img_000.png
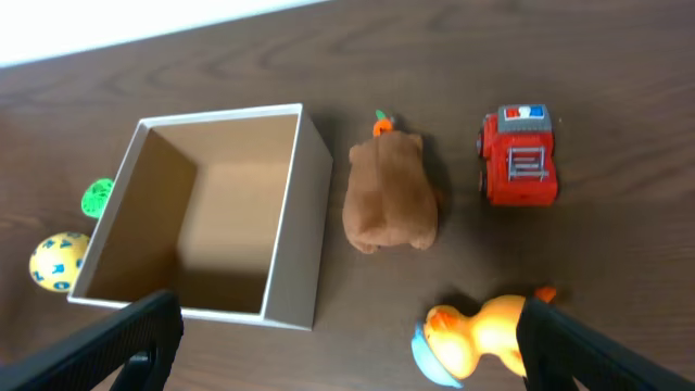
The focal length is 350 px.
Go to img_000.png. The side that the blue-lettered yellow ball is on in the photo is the left.
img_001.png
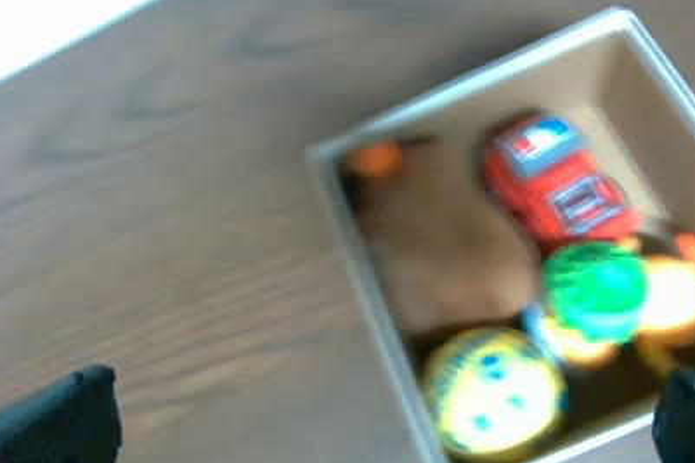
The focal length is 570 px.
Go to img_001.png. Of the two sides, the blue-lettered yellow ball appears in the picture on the right.
